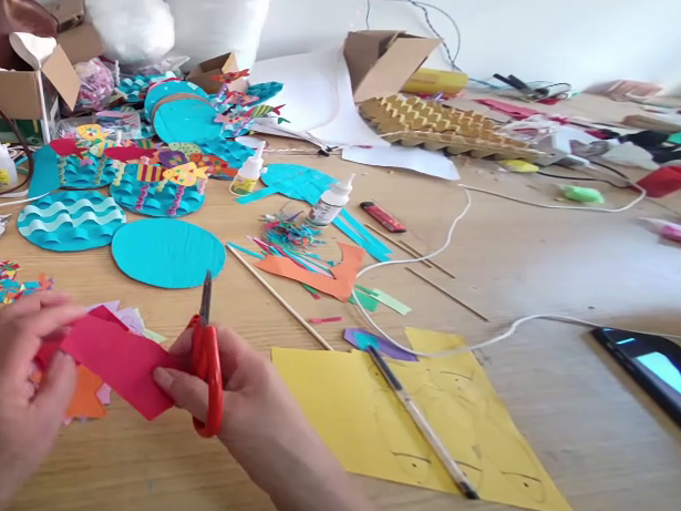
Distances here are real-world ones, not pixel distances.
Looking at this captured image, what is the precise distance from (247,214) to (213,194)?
7.2cm

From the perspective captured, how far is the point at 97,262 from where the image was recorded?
1.134 feet

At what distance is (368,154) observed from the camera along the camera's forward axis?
0.837 metres

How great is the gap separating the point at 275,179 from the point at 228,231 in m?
0.205

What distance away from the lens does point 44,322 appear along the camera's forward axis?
0.157 metres

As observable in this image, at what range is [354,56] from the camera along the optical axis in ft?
3.212

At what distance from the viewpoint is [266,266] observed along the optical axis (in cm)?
46.3

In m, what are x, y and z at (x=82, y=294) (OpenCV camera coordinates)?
(-0.242, 0.068, 0.310)

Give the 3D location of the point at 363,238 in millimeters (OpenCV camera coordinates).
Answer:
(31, -32, 590)

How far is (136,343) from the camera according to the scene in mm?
219

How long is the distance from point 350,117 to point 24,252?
0.860 meters

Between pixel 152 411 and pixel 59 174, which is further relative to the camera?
pixel 59 174

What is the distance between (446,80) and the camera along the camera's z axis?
134.9 cm

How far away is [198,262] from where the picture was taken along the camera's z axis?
0.413m

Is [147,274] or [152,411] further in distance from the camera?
[147,274]

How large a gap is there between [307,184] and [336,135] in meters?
0.276

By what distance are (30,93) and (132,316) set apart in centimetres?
44.6

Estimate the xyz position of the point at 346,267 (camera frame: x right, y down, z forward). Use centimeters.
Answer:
(0.7, 2.0, 52.4)

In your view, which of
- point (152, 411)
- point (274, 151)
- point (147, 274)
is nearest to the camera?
point (152, 411)

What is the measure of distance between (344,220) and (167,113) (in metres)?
0.410

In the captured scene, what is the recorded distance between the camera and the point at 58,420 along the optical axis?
0.546 ft

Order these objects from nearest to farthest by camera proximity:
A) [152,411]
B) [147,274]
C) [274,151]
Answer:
[152,411] < [147,274] < [274,151]
